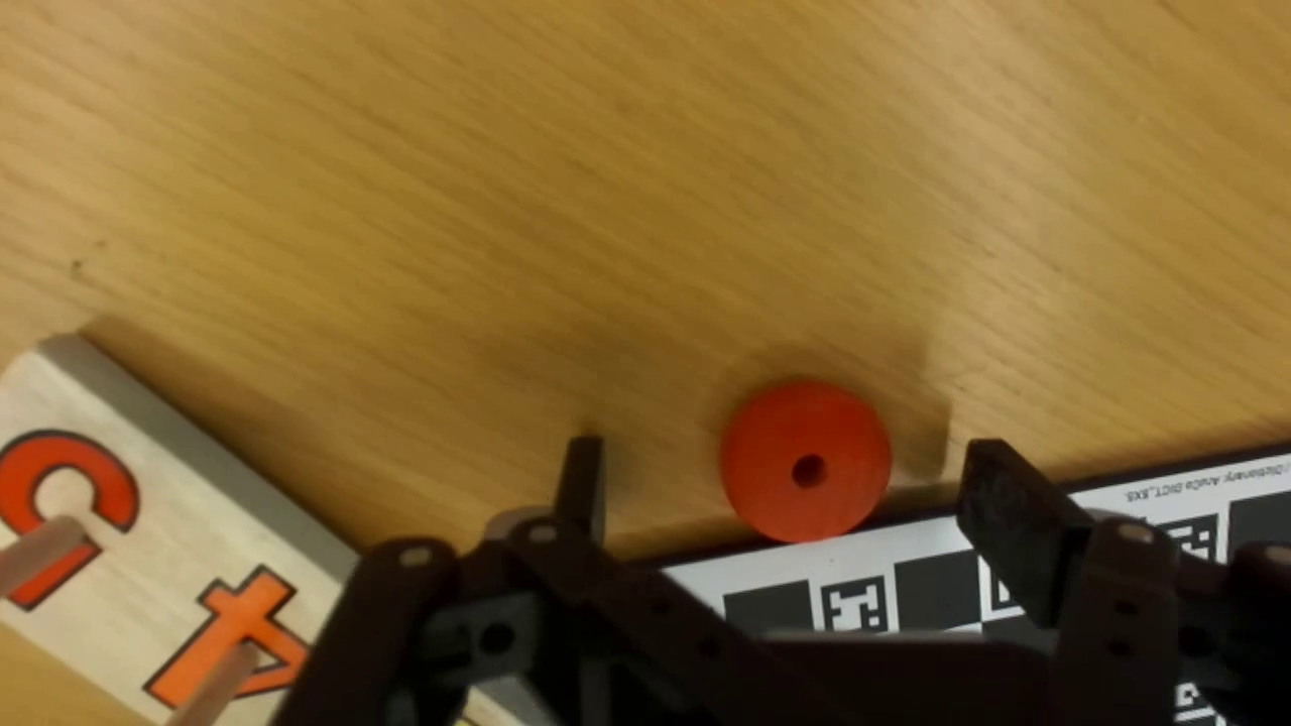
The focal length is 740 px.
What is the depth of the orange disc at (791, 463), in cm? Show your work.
Real size ≈ 3.6 cm
Edges: (723, 481), (888, 440)
Size in the image = sqrt((888 - 723)^2 + (481 - 440)^2) = 170 px
Depth = focal length * real size / size in the image = 740 * 3.6 / 170 = 15.7 cm
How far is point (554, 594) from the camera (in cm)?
10.2
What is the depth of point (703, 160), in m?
0.144
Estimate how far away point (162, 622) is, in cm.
14.8
